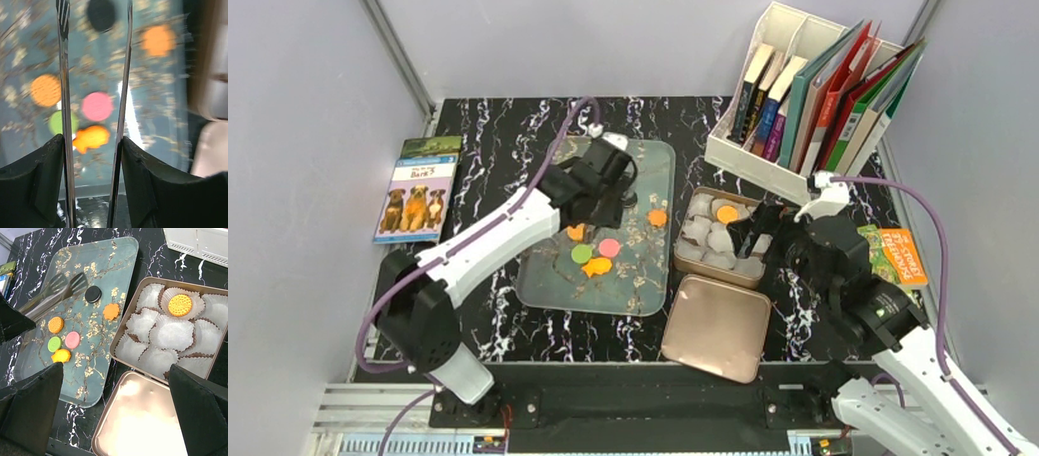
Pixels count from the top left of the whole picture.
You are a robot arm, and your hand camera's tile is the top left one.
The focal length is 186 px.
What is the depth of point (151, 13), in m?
0.260
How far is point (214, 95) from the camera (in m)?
0.257
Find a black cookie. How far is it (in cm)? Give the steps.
Pixel: (101, 13)
Edges: (87, 16), (116, 16)
Size in the image = 116 - 87 = 29 px
Physical size ≈ 4.1 cm
Distance from the camera = focal length × physical size / size in the image = 186 × 4.1 / 29 = 26.3 cm
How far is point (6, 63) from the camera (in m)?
0.283
